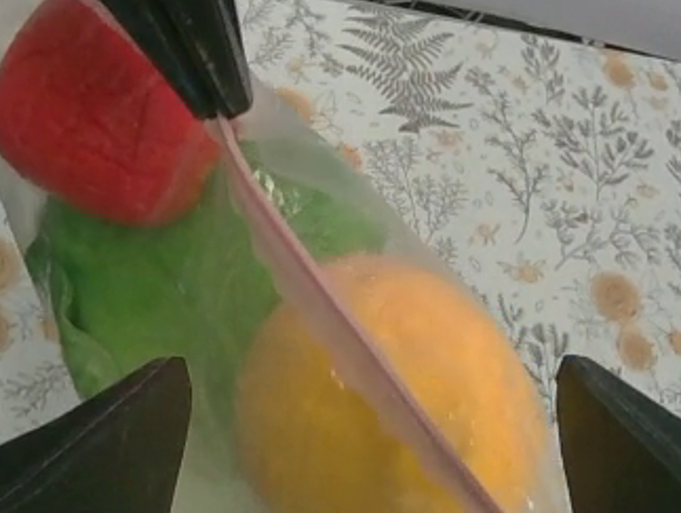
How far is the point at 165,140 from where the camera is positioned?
229 mm

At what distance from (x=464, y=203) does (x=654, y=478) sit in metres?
0.491

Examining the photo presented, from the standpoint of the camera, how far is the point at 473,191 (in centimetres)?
58.5

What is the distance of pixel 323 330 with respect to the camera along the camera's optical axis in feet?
0.622

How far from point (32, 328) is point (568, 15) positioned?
0.537 meters

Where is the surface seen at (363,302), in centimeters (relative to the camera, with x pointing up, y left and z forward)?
(-1.1, -0.6, 19.2)

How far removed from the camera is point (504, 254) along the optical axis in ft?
1.849

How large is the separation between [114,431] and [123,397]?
11 millimetres

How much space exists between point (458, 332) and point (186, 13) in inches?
3.58

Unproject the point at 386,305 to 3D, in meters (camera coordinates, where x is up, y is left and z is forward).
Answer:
(-0.011, -0.011, 0.192)

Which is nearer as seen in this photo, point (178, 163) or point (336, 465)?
point (336, 465)

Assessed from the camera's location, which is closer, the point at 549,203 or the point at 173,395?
the point at 173,395

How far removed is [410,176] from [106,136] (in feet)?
1.214

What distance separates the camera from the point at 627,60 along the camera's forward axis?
702 millimetres

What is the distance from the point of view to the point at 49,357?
0.453 meters

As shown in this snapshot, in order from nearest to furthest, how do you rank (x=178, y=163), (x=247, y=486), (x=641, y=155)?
1. (x=247, y=486)
2. (x=178, y=163)
3. (x=641, y=155)

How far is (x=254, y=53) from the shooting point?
0.602 m

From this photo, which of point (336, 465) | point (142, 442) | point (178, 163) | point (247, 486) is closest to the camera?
point (142, 442)

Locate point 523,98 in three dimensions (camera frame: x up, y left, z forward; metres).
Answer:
(0.124, -0.144, 0.646)

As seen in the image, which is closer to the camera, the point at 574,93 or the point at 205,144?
the point at 205,144

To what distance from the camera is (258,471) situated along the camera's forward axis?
0.656ft

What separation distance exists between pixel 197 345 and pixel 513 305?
34.8 centimetres

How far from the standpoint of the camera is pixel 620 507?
10.8 centimetres
